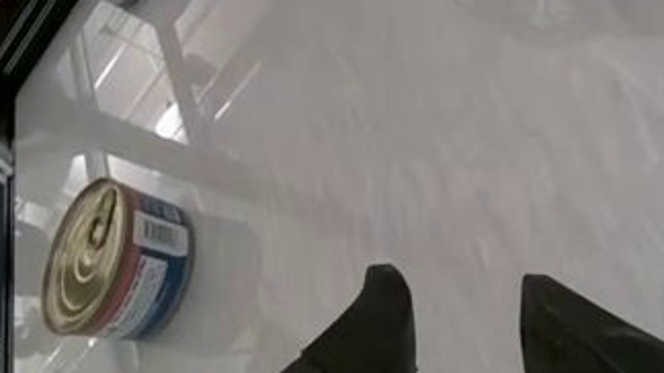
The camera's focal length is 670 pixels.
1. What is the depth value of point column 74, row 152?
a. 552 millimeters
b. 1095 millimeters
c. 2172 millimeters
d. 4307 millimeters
a
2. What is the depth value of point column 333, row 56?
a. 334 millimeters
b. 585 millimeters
a
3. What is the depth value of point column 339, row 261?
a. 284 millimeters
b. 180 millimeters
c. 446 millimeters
a
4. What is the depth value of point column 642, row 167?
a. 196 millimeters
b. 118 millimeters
a
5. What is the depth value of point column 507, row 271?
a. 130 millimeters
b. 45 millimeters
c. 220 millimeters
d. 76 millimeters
c
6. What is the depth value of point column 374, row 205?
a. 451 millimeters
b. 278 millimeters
b
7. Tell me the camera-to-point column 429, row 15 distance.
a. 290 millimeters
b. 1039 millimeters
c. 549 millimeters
a
